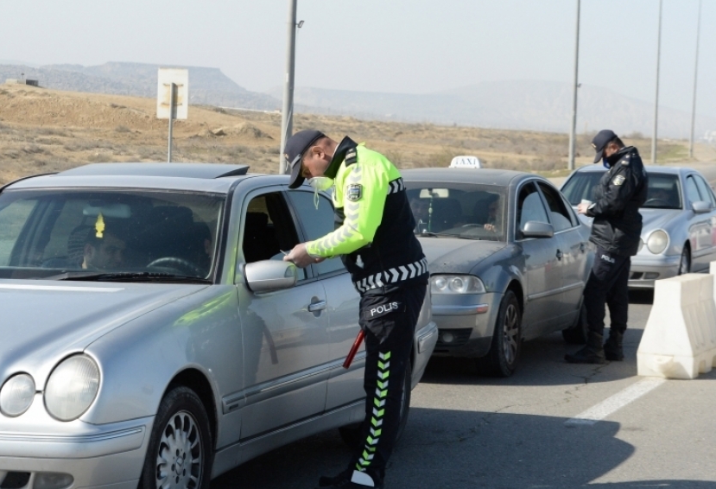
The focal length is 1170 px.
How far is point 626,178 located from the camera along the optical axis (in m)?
9.93

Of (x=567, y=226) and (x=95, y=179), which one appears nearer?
(x=95, y=179)

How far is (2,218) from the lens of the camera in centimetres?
615

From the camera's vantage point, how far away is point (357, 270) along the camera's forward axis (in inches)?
224

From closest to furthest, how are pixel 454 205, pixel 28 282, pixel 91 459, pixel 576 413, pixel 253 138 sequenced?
pixel 91 459 → pixel 28 282 → pixel 576 413 → pixel 454 205 → pixel 253 138

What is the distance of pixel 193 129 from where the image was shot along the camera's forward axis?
6976cm

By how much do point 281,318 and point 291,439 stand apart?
2.10ft

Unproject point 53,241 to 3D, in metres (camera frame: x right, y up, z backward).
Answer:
(-1.54, 0.02, -5.87)

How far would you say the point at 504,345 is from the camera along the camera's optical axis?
31.2ft

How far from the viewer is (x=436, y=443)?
23.6 feet

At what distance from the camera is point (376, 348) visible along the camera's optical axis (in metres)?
5.68

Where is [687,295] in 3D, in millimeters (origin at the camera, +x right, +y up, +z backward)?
(2770, -426, -9855)

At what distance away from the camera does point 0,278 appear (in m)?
5.51

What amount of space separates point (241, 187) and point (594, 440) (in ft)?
9.53

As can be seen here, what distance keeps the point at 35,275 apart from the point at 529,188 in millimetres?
5873

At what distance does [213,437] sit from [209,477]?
0.18 m

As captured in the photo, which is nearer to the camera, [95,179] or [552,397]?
[95,179]

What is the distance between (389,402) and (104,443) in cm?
170

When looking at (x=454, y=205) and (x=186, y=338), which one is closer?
(x=186, y=338)

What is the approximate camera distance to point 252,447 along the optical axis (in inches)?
217

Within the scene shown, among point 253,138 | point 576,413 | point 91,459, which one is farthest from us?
point 253,138

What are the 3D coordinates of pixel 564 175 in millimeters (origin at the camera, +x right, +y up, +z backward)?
(8620, 2867, -48862)

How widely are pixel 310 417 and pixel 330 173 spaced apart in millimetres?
1321
